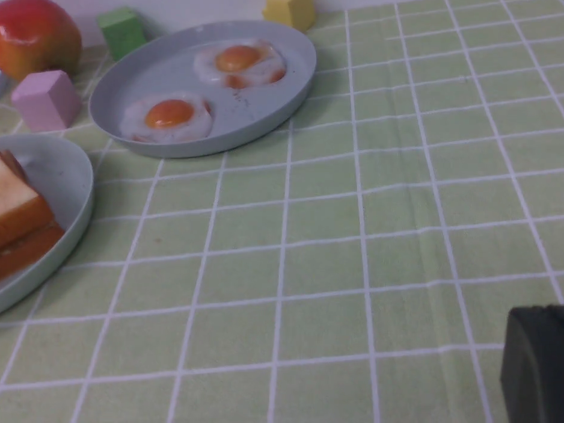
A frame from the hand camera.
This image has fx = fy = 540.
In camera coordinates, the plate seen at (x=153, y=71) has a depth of 493 mm.
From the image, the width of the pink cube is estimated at 47 mm.
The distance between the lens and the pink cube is 437 mm.
